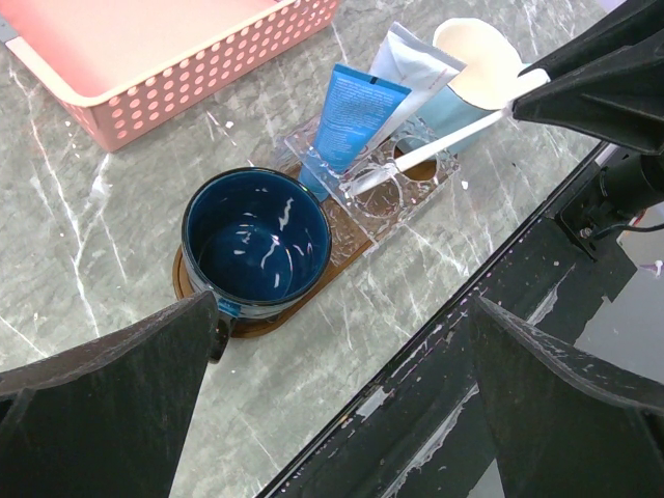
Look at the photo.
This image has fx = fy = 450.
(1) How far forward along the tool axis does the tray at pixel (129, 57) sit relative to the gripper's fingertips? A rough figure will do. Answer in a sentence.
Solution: The along-axis distance from the fingertips to the tray at pixel (129, 57) works out to 298 mm.
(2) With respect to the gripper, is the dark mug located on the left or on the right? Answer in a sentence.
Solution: Relative to the gripper, the dark mug is on the left.
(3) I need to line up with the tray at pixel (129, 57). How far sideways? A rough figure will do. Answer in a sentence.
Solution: The left/right gap between the gripper fingers and the tray at pixel (129, 57) measures 200 mm left.
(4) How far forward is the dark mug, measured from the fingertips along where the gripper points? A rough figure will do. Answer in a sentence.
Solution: The approach depth from the fingertips to the dark mug is about 140 mm.
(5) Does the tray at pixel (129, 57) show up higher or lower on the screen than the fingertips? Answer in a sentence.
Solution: The tray at pixel (129, 57) is higher in the camera image.
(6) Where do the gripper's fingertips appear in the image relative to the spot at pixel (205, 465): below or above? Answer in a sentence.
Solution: In the image, the gripper's fingertips are above the spot at pixel (205, 465).
